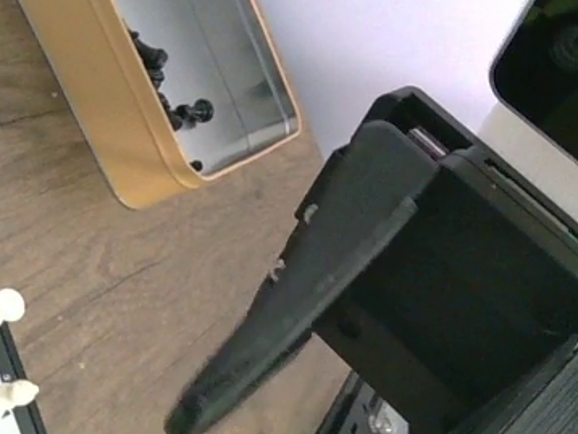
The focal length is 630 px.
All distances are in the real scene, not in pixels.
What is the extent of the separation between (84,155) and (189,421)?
30.1 centimetres

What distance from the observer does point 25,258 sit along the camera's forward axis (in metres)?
0.322

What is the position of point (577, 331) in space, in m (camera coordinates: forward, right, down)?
(0.139, 0.065, 0.026)

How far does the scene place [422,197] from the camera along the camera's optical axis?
15.1 centimetres

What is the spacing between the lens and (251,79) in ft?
1.737

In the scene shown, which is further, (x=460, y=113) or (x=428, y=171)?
(x=460, y=113)

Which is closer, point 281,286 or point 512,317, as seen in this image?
point 281,286

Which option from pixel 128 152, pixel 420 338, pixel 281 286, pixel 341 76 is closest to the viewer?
pixel 281 286

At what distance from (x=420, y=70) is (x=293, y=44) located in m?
0.145

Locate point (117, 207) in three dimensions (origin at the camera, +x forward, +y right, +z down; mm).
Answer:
(392, -105, -5)

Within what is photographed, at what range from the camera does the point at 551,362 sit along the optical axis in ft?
0.413

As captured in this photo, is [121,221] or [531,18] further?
[121,221]

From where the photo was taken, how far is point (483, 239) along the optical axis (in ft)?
0.475

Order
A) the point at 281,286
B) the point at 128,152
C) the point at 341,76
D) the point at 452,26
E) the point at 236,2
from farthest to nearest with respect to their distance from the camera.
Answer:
the point at 341,76 → the point at 452,26 → the point at 236,2 → the point at 128,152 → the point at 281,286

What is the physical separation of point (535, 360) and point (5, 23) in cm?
33.4

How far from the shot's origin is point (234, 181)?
0.521 m

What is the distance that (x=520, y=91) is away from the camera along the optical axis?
0.140 meters

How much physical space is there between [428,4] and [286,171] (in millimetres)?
231

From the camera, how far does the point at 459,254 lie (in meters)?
0.149

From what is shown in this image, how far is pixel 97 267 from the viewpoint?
1.192 feet

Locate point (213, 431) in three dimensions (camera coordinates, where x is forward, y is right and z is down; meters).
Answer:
(0.404, -0.049, 0.140)

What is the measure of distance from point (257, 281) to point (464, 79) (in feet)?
1.080

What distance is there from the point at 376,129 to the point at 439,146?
2.8 centimetres
